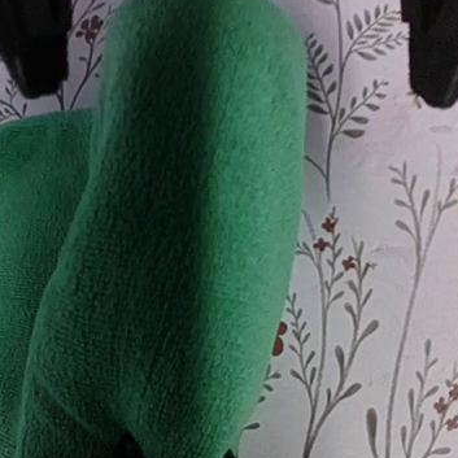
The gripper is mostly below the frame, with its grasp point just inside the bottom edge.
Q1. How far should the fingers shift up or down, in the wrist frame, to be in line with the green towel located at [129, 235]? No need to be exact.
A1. 5 centimeters up

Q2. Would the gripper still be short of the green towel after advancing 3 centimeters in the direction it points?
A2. No

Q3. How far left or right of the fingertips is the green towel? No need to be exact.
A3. 1 centimeter left

